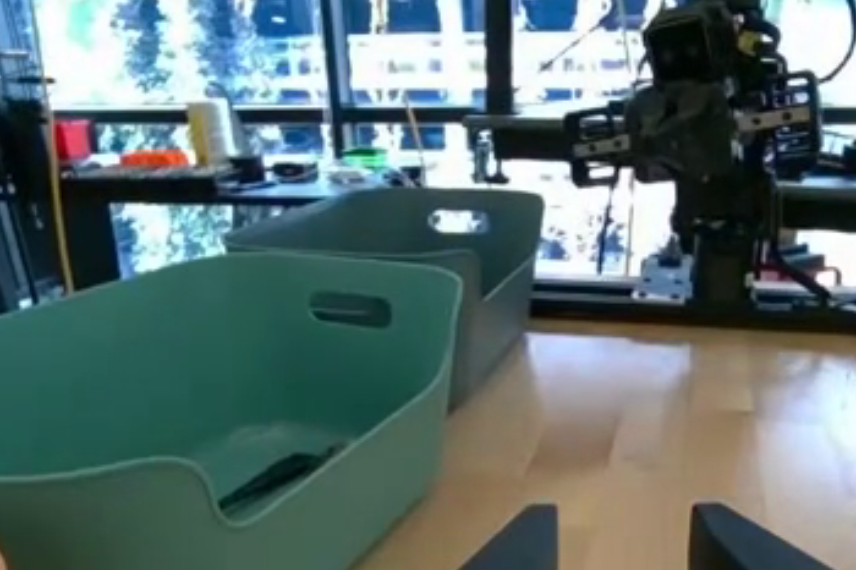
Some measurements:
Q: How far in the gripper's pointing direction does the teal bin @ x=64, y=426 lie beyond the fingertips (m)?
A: 0.274 meters.
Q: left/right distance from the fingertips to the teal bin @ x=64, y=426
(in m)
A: 0.258 meters to the left.
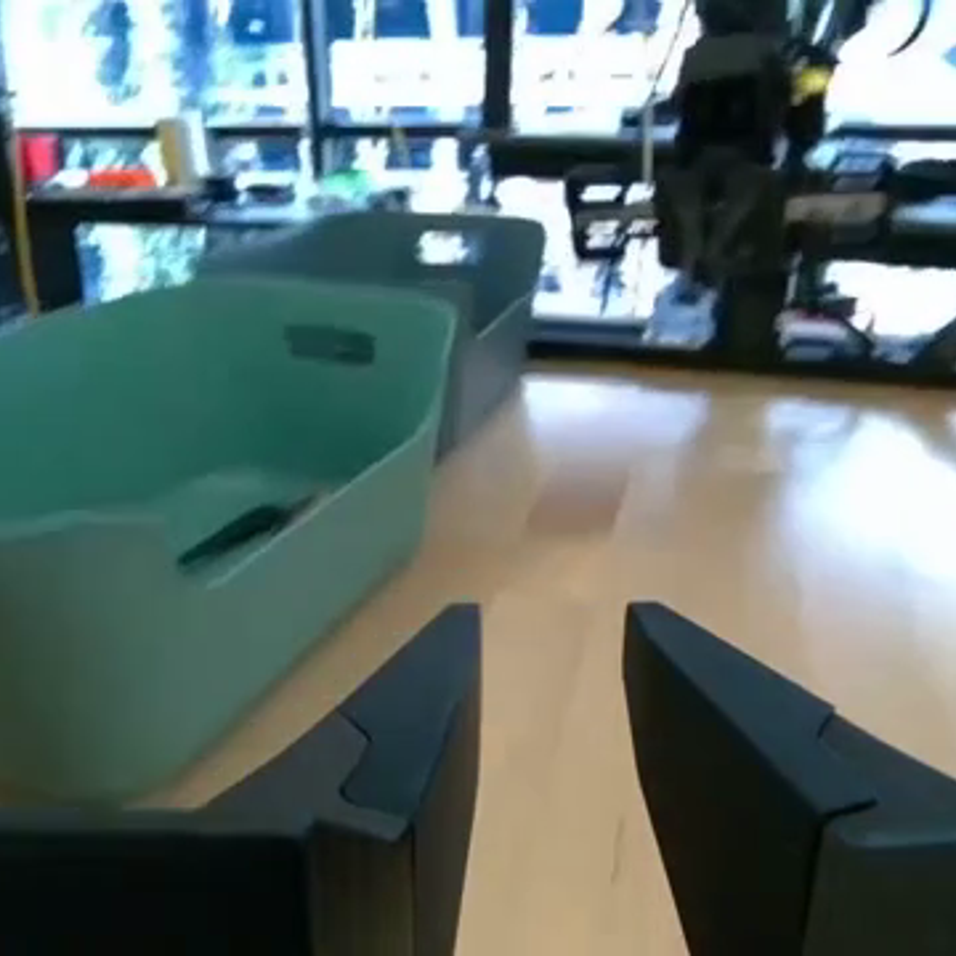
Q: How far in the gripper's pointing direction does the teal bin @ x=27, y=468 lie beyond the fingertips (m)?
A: 0.285 meters.
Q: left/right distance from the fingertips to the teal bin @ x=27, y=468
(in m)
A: 0.220 meters to the left.
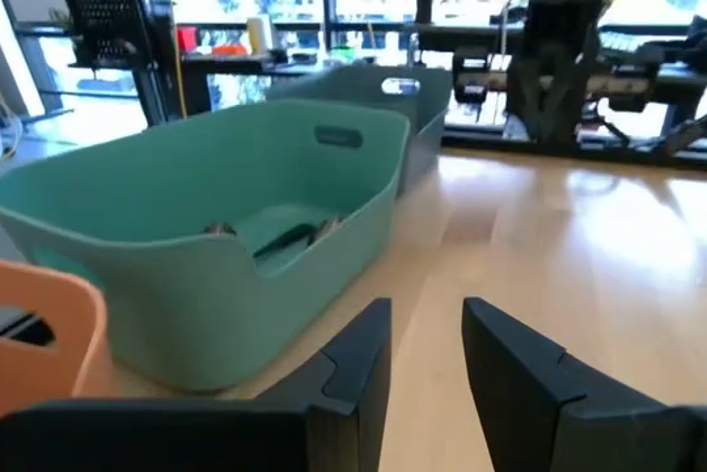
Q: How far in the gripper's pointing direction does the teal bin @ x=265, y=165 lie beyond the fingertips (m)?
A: 0.351 meters.
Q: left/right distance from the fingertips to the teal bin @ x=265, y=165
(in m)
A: 0.140 meters to the left.
